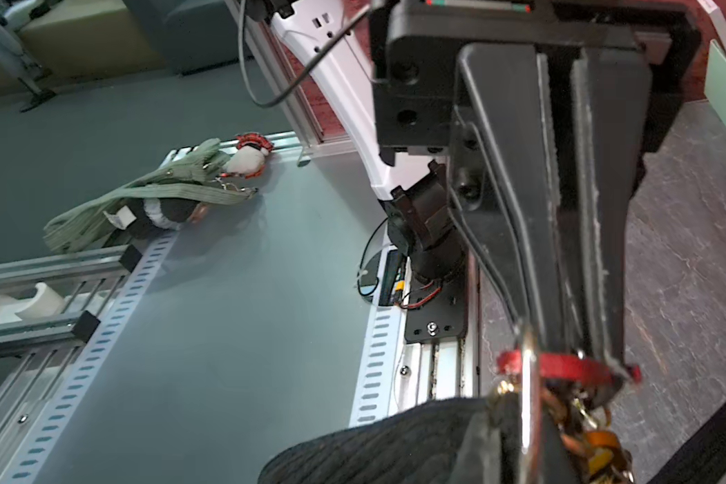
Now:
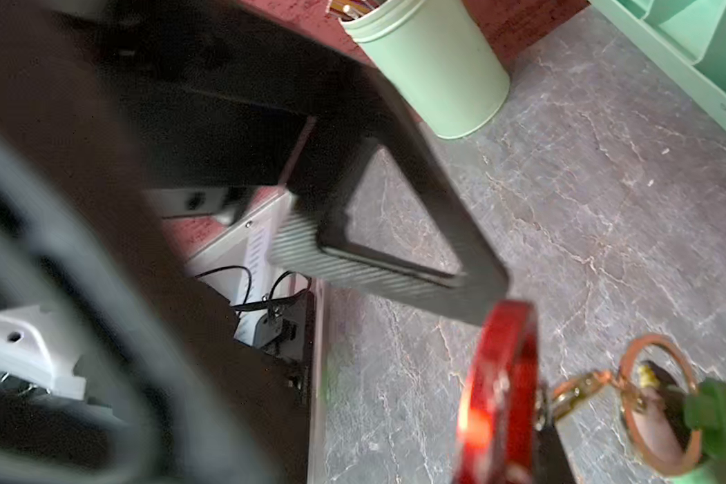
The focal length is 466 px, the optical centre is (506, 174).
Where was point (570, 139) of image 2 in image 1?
[681, 184]
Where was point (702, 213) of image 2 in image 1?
out of view
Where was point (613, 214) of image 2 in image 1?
[705, 240]
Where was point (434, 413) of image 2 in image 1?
hidden
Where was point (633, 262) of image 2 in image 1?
[714, 271]
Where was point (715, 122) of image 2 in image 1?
out of view
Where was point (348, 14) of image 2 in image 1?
hidden
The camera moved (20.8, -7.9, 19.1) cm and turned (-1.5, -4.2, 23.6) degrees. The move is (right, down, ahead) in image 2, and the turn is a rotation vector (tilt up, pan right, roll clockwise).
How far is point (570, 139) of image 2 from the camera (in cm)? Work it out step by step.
Match in image 1: (681, 184)
Lens distortion: small
Without the rotation = (681, 184) rotated by (1.5, 4.2, -23.6) degrees = (707, 92)
Parallax in x = 707 − 570 = 137 px
Pixels from centre = 707 − 506 = 201 px
Depth = (focal length × move right − pixels from centre × move ahead) ÷ parallax = (466 × 20.8 − 201 × 19.1) ÷ 137 = (9692.8 − 3839.1) ÷ 137 = 5853.7 ÷ 137 = 42.7 cm
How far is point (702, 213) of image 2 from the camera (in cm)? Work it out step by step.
Match in image 1: out of view, so can't triangulate
Estimated depth ≈ 32.0 cm
